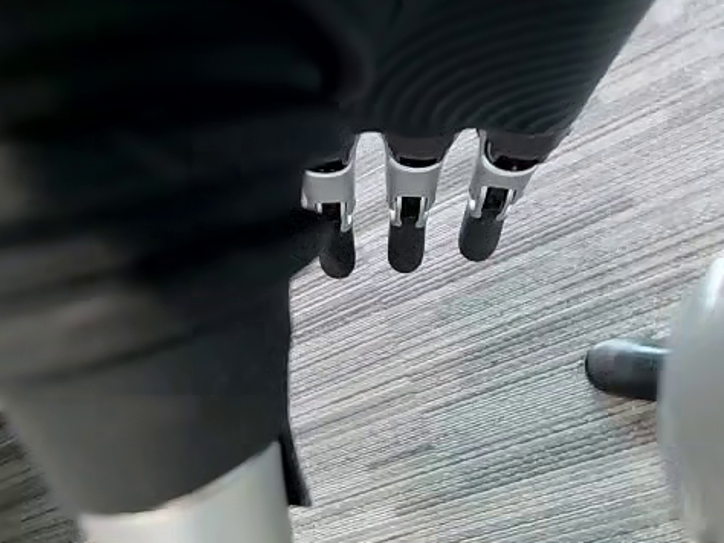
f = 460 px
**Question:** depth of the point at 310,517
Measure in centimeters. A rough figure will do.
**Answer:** 59 cm

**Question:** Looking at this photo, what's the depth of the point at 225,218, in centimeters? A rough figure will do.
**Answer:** 5 cm

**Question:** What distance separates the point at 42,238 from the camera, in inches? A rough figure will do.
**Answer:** 2 in

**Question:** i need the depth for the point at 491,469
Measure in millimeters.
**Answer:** 521 mm

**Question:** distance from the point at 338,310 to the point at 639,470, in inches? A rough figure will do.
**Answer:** 15 in

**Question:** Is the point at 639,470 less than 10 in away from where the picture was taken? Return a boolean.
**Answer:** false

